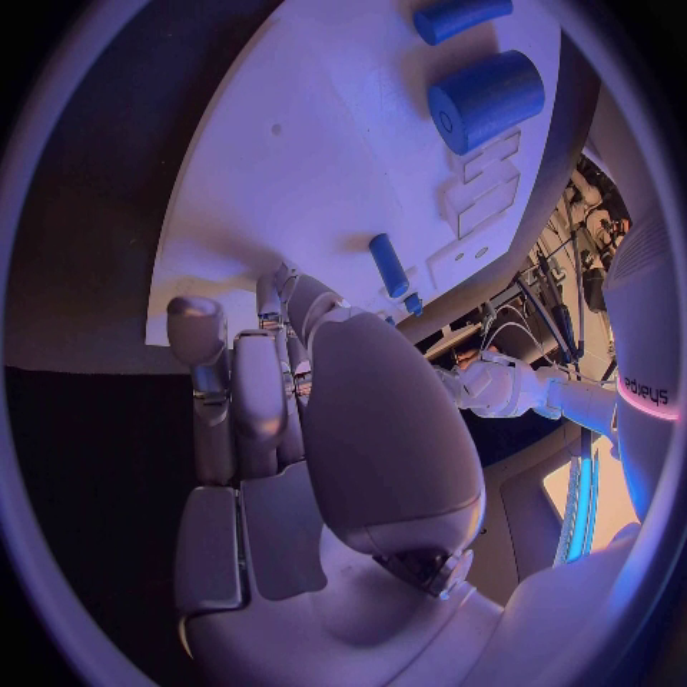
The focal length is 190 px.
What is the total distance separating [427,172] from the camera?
10.5cm

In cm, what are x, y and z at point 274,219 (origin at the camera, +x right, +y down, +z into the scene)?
(-3.8, -5.8, 10.1)

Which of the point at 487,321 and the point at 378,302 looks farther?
the point at 487,321

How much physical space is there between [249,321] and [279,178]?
0.414 feet

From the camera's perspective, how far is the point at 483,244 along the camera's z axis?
0.203 m

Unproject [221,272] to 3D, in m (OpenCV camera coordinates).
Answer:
(-0.081, -0.039, 0.114)

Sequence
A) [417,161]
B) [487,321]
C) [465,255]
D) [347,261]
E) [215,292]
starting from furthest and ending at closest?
1. [487,321]
2. [465,255]
3. [347,261]
4. [215,292]
5. [417,161]

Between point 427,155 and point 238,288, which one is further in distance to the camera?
point 238,288

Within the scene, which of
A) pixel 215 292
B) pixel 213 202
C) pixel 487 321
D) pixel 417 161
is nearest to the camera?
pixel 213 202

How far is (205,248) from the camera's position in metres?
0.093

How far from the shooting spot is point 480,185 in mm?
104

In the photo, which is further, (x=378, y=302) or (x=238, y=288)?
(x=378, y=302)

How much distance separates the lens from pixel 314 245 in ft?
0.435

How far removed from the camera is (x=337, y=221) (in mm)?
121

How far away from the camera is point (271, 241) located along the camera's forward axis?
0.113 meters

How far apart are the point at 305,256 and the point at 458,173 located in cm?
12.6

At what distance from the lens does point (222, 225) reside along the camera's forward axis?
0.087m

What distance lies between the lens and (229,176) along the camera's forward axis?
0.068 meters

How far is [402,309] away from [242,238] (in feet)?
0.880

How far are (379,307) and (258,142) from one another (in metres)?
0.239

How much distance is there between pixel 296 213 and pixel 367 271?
100 millimetres

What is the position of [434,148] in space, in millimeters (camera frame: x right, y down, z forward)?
(61, -99, 89)
